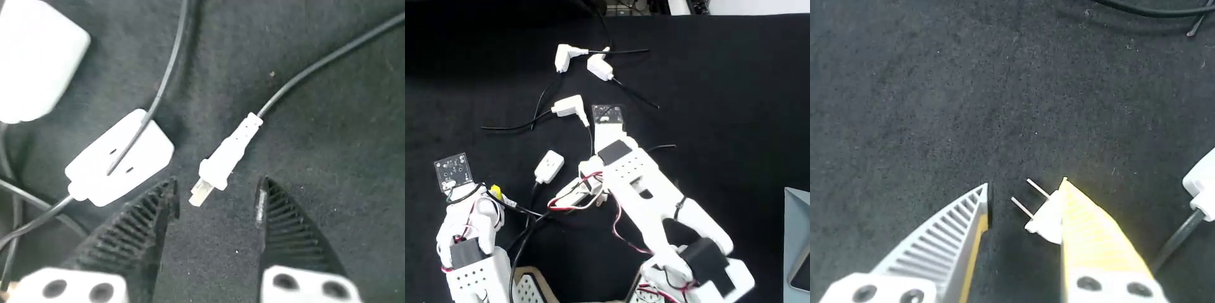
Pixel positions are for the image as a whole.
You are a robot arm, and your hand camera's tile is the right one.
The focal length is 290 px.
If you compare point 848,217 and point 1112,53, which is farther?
point 1112,53

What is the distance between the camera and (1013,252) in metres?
0.140

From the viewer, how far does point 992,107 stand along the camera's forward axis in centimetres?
15.9

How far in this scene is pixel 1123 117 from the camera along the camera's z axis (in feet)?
0.516

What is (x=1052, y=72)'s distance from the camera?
6.45 inches

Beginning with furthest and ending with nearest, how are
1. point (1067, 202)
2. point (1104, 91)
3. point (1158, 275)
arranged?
point (1104, 91) → point (1158, 275) → point (1067, 202)

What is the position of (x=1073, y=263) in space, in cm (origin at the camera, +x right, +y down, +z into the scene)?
(2.0, 3.4, 8.5)

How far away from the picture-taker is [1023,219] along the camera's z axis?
0.473 feet

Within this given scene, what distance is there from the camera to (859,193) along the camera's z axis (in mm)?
147

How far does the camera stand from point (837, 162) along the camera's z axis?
15.1 centimetres

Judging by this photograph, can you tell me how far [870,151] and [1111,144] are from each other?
0.418 feet

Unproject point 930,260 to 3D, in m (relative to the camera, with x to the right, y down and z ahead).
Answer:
(-0.022, 0.033, 0.084)

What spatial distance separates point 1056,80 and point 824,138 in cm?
13.1

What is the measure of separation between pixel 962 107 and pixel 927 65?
0.033 metres

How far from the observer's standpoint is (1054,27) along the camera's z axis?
171 mm

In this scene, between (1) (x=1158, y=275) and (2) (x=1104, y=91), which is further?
(2) (x=1104, y=91)

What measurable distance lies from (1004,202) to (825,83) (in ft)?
0.397

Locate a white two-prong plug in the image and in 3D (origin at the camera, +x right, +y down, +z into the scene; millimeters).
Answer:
[1043, 215], at (18, 32, 138)
